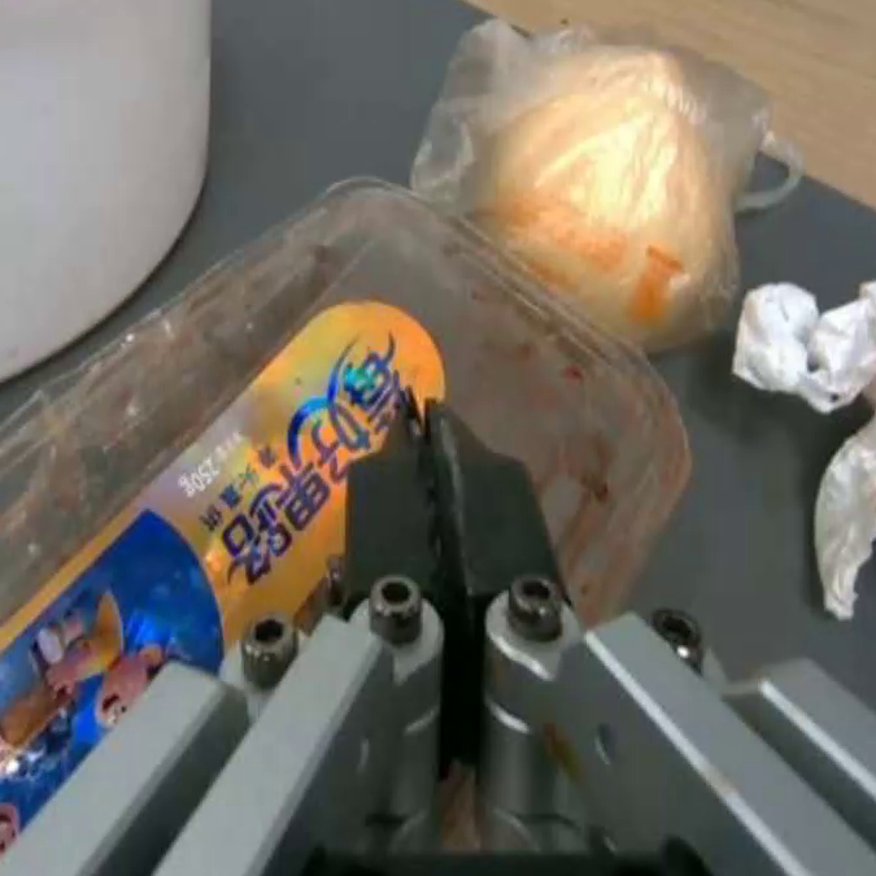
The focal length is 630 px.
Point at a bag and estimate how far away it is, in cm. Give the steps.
Position in the image: (600, 155)
Edge pixels: (447, 77), (733, 235)
Size in pixels = √((733 − 447)² + (235 − 77)²) = 327 px
Actual size ≈ 9.6 cm
Depth = focal length × actual size ÷ size in pixels = 630 × 9.6 ÷ 327 = 18.5 cm
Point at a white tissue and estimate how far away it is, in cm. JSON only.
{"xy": [872, 347], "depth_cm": 15.4}
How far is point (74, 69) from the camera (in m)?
0.148
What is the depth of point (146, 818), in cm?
6.4
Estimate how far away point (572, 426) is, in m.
0.177
